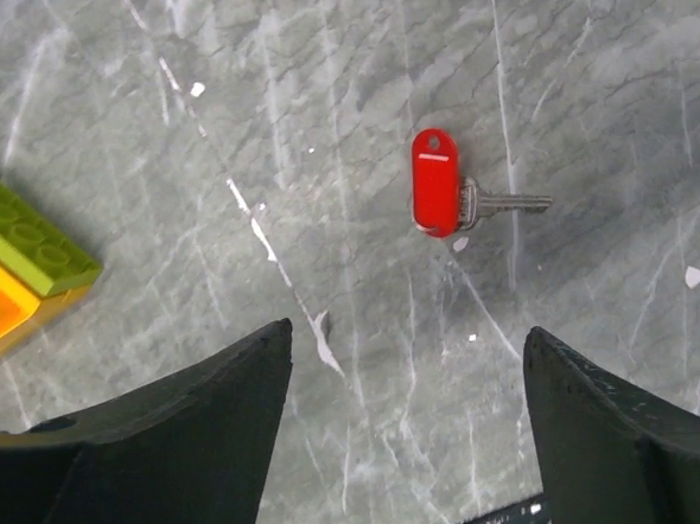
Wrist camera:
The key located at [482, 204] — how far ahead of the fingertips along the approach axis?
Around 9.2 cm to go.
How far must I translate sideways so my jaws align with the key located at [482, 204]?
Just about 3.0 cm to the right.
